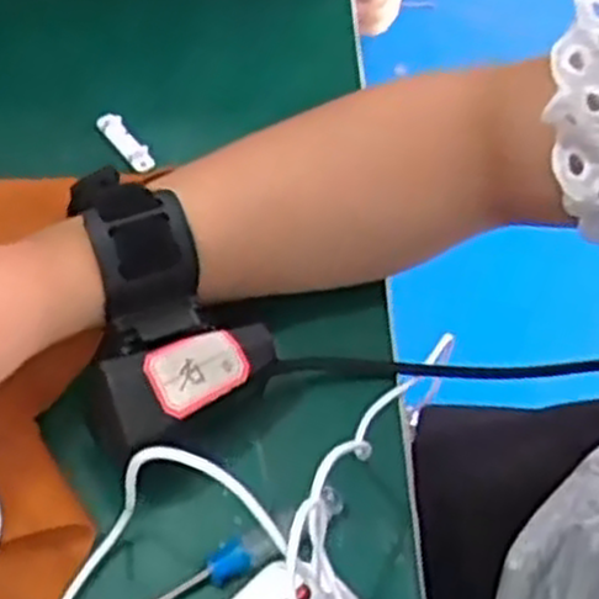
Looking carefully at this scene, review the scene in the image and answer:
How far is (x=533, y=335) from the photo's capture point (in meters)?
0.59

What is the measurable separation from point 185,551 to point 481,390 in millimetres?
279

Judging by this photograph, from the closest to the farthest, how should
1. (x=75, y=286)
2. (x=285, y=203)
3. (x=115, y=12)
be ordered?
1. (x=75, y=286)
2. (x=285, y=203)
3. (x=115, y=12)

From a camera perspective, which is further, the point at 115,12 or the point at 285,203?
the point at 115,12

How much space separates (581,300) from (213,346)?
304mm

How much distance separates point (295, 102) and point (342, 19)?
0.07 metres

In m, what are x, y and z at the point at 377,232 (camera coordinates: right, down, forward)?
(0.030, -0.027, 0.378)

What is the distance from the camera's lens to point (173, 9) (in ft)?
1.70

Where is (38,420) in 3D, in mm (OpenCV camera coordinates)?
(-98, 46, 352)

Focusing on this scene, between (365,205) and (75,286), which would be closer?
(75,286)

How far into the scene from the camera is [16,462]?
337 millimetres

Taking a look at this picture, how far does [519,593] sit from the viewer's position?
0.46 m

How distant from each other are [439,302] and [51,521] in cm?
31.5

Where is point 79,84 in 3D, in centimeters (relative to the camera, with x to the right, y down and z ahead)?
(-13.6, -13.3, 56.1)

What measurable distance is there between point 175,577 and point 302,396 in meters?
0.09

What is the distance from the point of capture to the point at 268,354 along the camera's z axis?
14.07 inches

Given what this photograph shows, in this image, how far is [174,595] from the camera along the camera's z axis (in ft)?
1.11

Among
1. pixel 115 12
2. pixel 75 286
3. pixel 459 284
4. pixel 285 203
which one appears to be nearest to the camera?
pixel 75 286

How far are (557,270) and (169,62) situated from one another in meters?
0.26

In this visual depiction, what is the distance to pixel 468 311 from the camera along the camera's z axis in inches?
23.06

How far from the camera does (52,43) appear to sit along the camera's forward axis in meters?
0.54

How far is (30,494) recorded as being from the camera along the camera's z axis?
0.33 metres

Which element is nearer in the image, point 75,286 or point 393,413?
point 75,286
